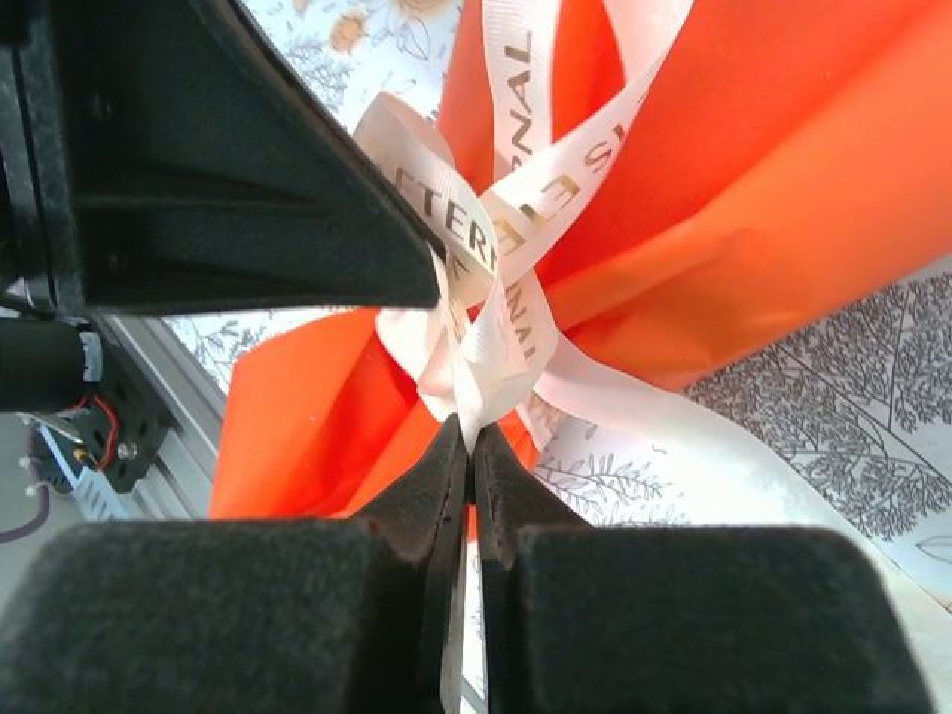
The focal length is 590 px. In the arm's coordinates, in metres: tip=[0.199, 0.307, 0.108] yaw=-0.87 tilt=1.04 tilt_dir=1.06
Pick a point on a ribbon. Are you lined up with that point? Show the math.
Ribbon: at (505, 319)
Where the gripper would land if lowered straight down: (599, 419)
Offset right in the picture ≈ 0.012 m (measured parallel to the ground, though from here the point appears left of the landing spot)
Offset up in the picture ≈ 0.027 m
Picture right, in the arm's axes = (cos(yaw), sin(yaw)) = (cos(-0.87), sin(-0.87)) = (0.645, -0.764)
Picture up, in the arm's axes = (-sin(yaw), cos(yaw)) = (0.764, 0.645)
Move = offset right × picture right + offset up × picture up = 0.012 × (0.645, -0.764) + 0.027 × (0.764, 0.645) = (0.028, 0.008) m
Goal = tip + move = (0.199, 0.307) + (0.028, 0.008) = (0.227, 0.315) m
Distance to move = √(0.028² + 0.008²) = 0.029 m
Lined up (within 0.02 m)? 0.029 ≥ 0.02, so no
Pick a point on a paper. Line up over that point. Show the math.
Paper: at (775, 195)
Where the gripper would land if lowered straight down: (599, 419)
Offset right in the picture ≈ 0.069 m
Offset up in the picture ≈ 0.059 m
Picture right, in the arm's axes = (cos(yaw), sin(yaw)) = (cos(-0.87), sin(-0.87)) = (0.645, -0.764)
Picture up, in the arm's axes = (-sin(yaw), cos(yaw)) = (0.764, 0.645)
Move = offset right × picture right + offset up × picture up = 0.069 × (0.645, -0.764) + 0.059 × (0.764, 0.645) = (0.090, -0.015) m
Goal = tip + move = (0.199, 0.307) + (0.090, -0.015) = (0.289, 0.292) m
Distance to move = √(0.090² + (-0.015)²) = 0.091 m
Lined up before the move (within 0.02 m)? 0.091 ≥ 0.02, so no
